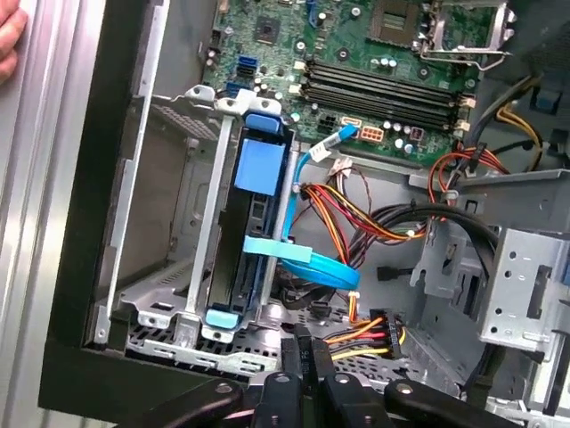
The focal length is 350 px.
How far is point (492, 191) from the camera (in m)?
0.26
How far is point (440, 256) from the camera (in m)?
0.29
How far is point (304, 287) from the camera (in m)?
0.28
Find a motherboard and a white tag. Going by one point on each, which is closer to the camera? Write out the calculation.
Motherboard: at (341, 62), depth ≈ 32.1 cm
White tag: at (317, 152), depth ≈ 27.5 cm
Depths: 27.5 < 32.1
Closer to the camera: white tag
